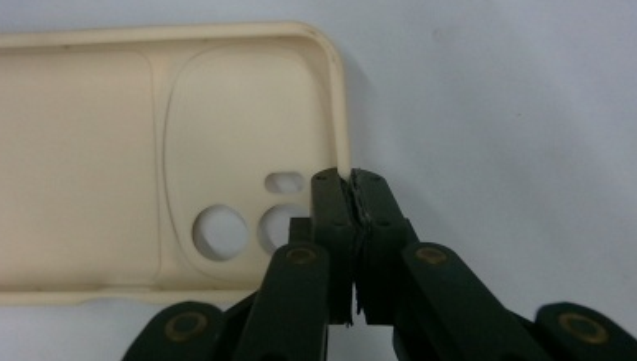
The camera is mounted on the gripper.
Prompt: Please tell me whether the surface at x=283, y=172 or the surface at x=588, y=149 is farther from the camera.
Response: the surface at x=588, y=149

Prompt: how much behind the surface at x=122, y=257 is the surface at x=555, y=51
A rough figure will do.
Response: 21 mm

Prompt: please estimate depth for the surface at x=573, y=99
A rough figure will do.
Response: 120 mm

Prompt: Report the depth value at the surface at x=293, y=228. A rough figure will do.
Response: 83 mm

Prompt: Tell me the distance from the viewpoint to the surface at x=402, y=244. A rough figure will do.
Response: 76 mm

